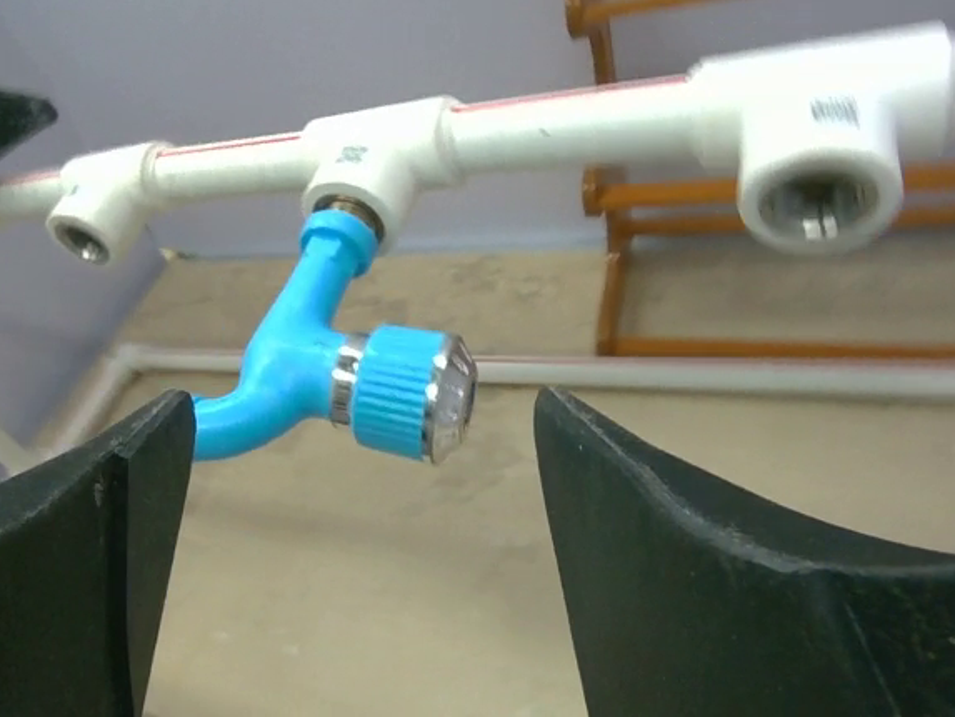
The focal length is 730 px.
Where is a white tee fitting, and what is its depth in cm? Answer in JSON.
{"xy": [380, 149], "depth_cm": 24.6}
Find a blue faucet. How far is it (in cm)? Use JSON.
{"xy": [385, 382], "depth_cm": 19.1}
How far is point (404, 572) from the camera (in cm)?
57.6
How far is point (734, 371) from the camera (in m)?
0.568
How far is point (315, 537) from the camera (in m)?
0.630
